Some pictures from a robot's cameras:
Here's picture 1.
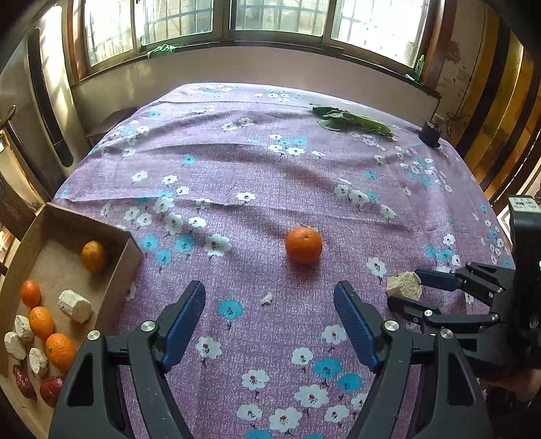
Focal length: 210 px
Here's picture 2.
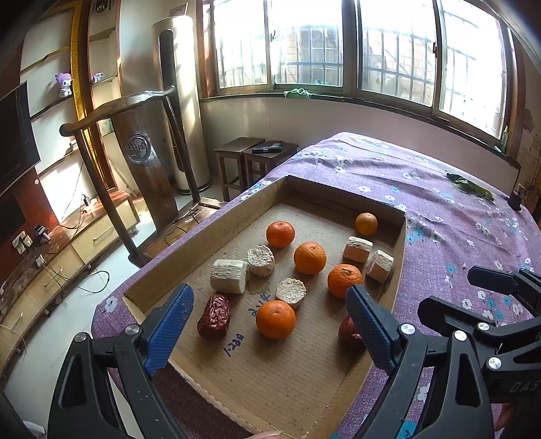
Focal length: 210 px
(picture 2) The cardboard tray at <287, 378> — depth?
138 millimeters
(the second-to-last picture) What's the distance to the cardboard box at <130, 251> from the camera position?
155 millimeters
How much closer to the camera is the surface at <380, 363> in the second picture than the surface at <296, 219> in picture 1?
158 millimeters
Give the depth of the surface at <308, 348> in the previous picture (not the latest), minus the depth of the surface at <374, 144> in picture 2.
-468 millimeters
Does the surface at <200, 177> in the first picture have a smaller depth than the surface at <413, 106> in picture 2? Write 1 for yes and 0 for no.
1
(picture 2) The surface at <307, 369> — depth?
143 millimeters
